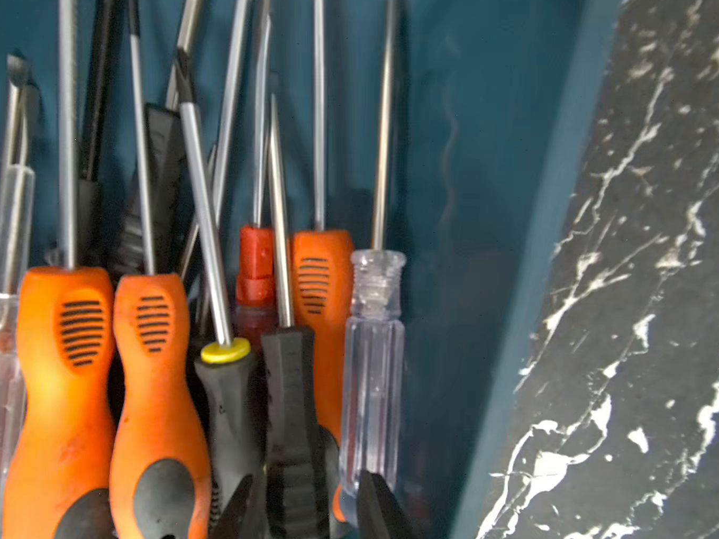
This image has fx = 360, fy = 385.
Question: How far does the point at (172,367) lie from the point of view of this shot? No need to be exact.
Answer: 0.09 m

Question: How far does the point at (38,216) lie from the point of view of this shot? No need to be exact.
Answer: 0.10 m

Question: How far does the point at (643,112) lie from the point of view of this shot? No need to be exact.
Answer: 0.13 m

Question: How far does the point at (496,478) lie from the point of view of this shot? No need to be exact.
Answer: 0.15 m

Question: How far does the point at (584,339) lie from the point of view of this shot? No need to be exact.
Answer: 0.14 m

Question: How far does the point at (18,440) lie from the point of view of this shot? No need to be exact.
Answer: 0.08 m

